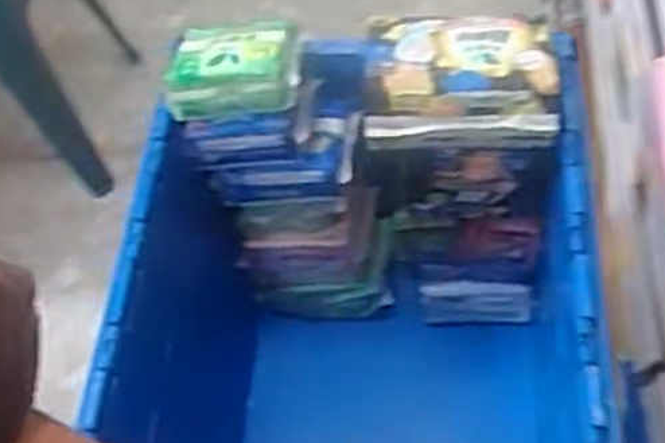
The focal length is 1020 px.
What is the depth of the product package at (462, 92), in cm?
98.4
